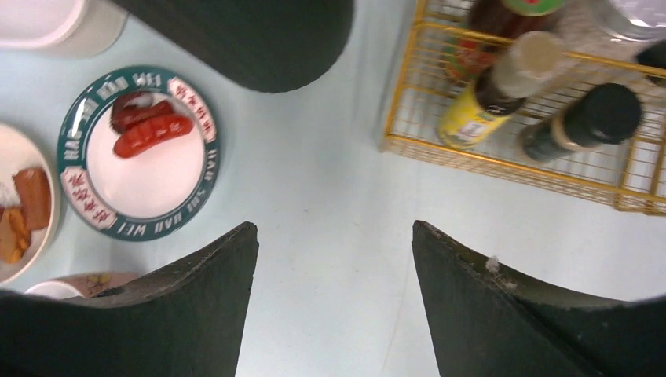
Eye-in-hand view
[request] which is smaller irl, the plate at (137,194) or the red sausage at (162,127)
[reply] The red sausage.
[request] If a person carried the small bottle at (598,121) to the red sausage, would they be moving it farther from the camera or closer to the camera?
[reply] Farther.
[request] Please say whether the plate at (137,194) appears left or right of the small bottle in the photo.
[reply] Left.
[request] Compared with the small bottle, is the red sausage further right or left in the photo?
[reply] Left.
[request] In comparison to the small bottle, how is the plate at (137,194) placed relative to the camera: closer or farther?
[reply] Farther.
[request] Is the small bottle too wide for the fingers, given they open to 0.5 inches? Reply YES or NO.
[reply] YES.
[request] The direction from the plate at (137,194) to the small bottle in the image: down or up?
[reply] Up.
